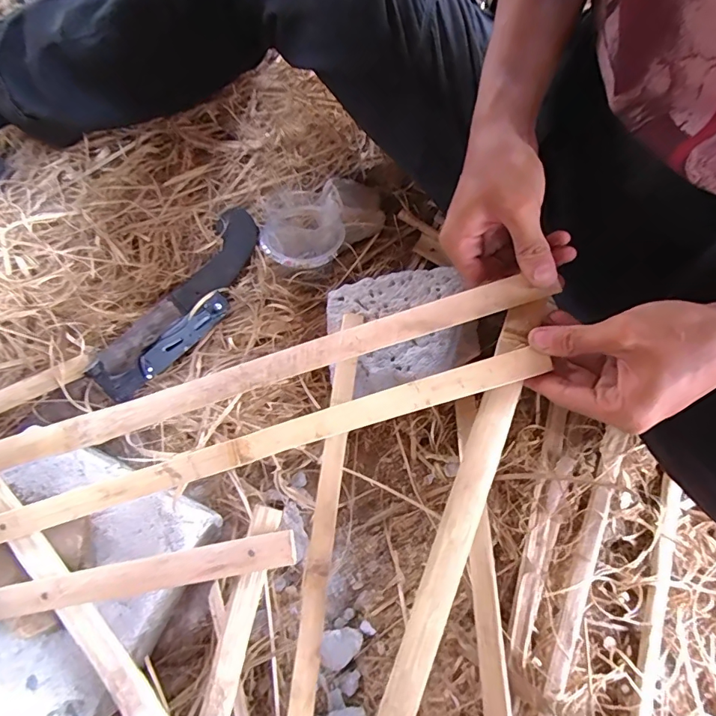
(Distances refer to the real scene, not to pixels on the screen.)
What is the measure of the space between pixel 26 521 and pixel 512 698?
16.64 inches

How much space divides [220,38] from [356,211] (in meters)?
0.283

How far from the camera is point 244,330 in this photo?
1.733 ft

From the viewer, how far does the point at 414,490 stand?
0.486 m

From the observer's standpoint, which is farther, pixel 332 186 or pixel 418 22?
pixel 332 186

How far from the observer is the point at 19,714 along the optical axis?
34.6 cm

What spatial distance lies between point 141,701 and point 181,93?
0.648 m

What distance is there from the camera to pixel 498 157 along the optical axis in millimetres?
330

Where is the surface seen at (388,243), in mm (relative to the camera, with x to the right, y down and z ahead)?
(37, -140, 559)

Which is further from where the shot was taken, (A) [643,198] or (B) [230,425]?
(B) [230,425]

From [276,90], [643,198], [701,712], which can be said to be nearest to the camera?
[643,198]

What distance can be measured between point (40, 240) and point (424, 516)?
514mm

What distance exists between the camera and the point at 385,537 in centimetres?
47.0

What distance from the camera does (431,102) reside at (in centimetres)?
43.9

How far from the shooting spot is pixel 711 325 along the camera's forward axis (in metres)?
0.270

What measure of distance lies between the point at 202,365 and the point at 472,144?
0.354 m

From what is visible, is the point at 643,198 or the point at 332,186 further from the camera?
the point at 332,186

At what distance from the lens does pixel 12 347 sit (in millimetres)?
497

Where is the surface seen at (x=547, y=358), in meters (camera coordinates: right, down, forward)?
(0.137, 0.000, 0.327)

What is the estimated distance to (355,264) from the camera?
0.554 meters

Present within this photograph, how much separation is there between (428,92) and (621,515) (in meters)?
0.456

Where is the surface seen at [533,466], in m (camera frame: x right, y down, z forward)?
(0.179, 0.111, 0.463)

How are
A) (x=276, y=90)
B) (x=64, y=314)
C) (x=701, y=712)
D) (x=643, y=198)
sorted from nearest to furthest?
(x=643, y=198), (x=701, y=712), (x=64, y=314), (x=276, y=90)
